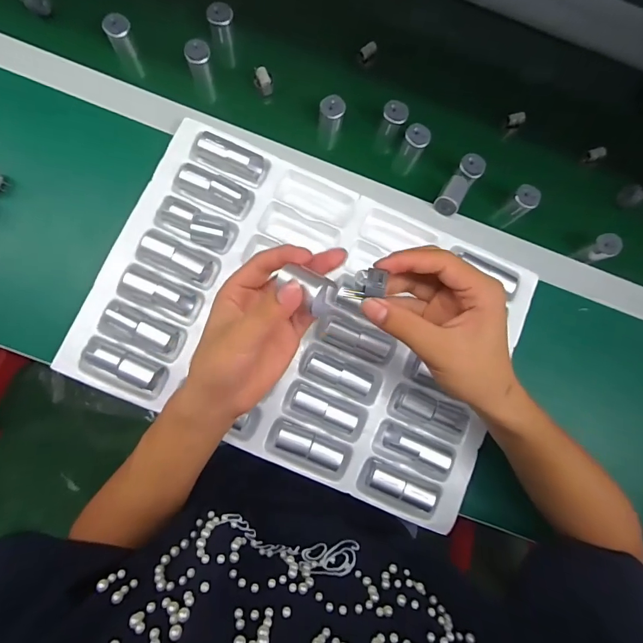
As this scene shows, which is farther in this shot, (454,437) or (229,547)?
(454,437)

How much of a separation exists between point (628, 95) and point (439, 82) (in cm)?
37.4

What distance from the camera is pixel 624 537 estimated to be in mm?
364

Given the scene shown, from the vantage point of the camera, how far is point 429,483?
441mm

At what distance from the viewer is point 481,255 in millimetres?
478

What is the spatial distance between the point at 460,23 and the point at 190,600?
3.581 ft

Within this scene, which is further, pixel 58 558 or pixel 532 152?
pixel 532 152

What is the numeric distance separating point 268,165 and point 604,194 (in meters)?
0.420

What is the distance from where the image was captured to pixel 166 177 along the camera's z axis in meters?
0.463

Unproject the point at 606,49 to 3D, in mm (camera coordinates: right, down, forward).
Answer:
(556, -531, 794)

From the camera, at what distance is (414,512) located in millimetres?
439

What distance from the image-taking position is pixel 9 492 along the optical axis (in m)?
1.064

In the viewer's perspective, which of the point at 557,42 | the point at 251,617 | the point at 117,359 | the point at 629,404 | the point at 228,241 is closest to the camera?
the point at 251,617

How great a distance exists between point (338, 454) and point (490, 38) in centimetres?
93.1

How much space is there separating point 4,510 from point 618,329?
1406 mm

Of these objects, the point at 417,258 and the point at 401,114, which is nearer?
the point at 417,258

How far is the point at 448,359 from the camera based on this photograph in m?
0.288

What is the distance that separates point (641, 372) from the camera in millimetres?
510

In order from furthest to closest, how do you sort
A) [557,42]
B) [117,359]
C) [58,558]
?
1. [557,42]
2. [117,359]
3. [58,558]

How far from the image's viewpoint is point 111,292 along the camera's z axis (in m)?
0.438

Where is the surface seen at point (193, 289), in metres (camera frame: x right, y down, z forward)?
(-0.138, -0.034, 0.439)

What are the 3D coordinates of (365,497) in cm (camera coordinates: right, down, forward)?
(4.7, 18.9, 43.8)

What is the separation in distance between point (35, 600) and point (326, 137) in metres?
0.533
